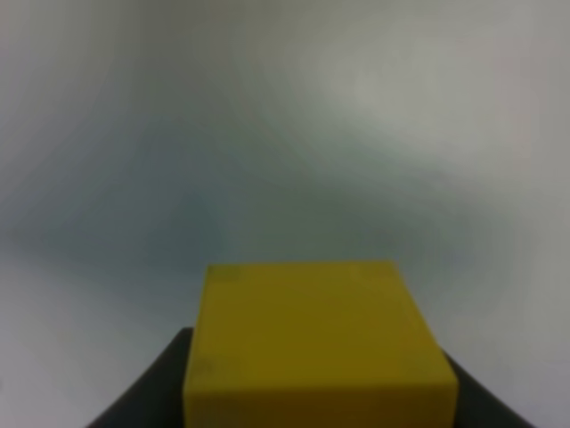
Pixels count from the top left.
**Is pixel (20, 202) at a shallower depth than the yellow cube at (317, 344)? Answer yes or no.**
No

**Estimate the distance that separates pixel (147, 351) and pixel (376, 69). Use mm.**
Close to 125 mm.

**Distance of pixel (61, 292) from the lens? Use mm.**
I'd say 188 mm.

